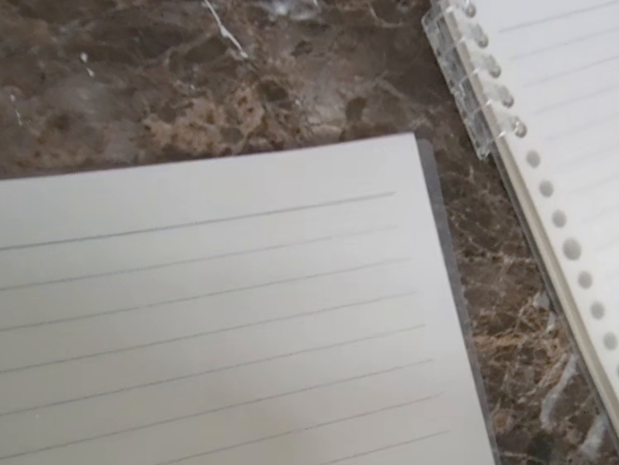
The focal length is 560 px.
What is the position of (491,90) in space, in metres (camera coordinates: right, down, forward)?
(0.057, -0.040, 0.172)

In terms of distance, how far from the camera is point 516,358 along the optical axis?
154 millimetres

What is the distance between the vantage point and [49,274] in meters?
0.152

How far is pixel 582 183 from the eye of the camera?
0.546ft

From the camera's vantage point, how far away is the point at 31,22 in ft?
0.569

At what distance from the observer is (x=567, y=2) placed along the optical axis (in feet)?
0.614

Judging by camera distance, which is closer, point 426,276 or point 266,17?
point 426,276

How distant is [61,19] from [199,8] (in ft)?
0.113

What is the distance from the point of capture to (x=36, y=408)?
0.142 meters

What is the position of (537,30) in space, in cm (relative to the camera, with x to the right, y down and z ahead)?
(7.5, -6.1, 18.1)

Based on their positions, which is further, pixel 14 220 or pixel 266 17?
pixel 266 17

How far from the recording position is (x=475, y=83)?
17.4cm

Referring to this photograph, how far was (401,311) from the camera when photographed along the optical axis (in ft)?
0.507

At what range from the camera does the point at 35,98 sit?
16.7 centimetres

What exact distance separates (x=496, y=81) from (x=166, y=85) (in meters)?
0.095

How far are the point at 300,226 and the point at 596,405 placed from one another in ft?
0.332

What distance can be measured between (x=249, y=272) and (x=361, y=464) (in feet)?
0.184

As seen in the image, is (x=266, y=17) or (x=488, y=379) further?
(x=266, y=17)

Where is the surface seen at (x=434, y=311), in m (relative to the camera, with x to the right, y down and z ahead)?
(0.036, 0.021, 0.155)
